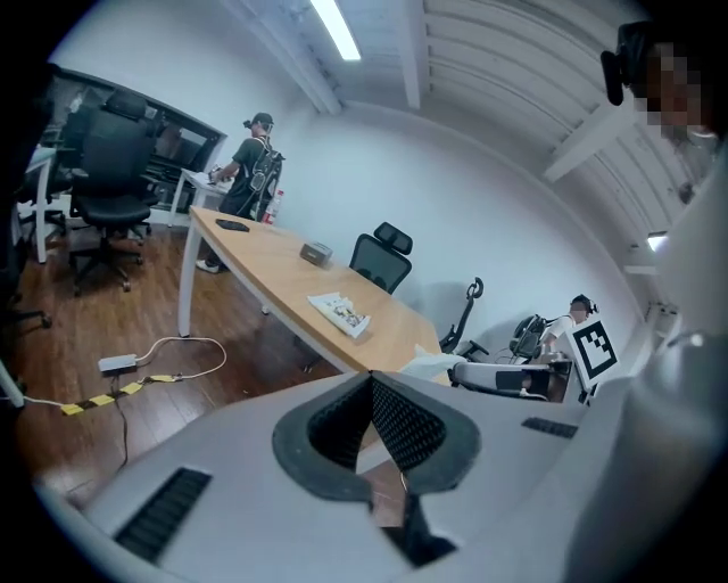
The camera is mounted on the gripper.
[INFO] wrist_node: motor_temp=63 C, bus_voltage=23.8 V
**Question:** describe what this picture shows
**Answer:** A fisheye view over a gripper of a white-walled room with a wood-topped table, black office chairs, a wooden floor and a few people wearing head-mounted gear.

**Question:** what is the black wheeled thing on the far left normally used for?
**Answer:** Sitting at a desk.

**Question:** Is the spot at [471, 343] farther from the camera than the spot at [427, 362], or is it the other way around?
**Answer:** spot at [471, 343]

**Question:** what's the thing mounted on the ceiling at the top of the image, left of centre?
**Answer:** It's a lit strip light.

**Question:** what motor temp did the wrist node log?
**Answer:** The wrist node logged a motor temp of 63 C.

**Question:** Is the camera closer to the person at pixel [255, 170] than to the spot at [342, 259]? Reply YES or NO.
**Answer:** YES

